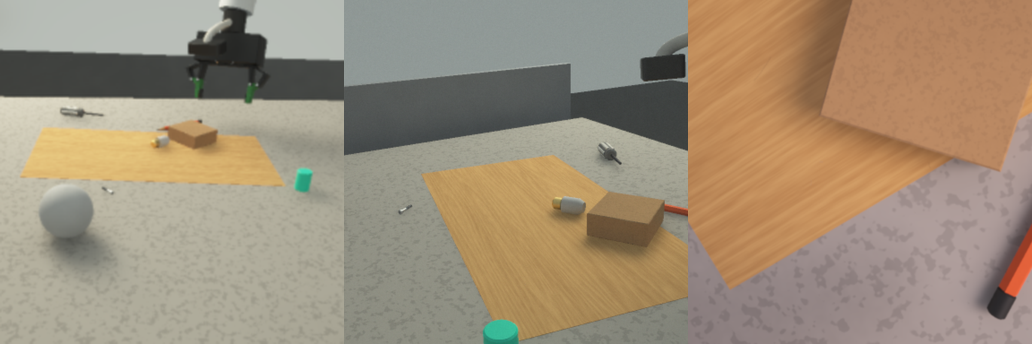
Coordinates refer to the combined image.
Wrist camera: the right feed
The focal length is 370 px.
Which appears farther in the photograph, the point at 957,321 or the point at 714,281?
the point at 714,281

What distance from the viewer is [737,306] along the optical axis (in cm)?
19.3

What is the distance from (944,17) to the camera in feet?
0.441

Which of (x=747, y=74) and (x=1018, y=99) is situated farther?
(x=747, y=74)

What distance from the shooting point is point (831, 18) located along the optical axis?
170 mm

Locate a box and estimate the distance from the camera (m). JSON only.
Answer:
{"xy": [940, 67], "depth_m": 0.136}

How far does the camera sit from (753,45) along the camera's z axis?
178mm

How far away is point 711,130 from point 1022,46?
0.144 m

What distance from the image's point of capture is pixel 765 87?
0.179 meters

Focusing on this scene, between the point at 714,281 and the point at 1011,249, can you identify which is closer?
the point at 1011,249

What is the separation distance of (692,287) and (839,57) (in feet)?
0.456

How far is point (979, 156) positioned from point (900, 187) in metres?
0.045

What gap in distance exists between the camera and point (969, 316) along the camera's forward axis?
171 mm

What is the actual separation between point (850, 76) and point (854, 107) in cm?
1.2

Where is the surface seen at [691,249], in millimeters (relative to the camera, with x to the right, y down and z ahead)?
(-84, 39, 195)

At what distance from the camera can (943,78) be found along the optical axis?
0.137m

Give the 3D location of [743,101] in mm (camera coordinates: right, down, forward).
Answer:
(-55, -33, 182)

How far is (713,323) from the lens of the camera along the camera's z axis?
19.6cm
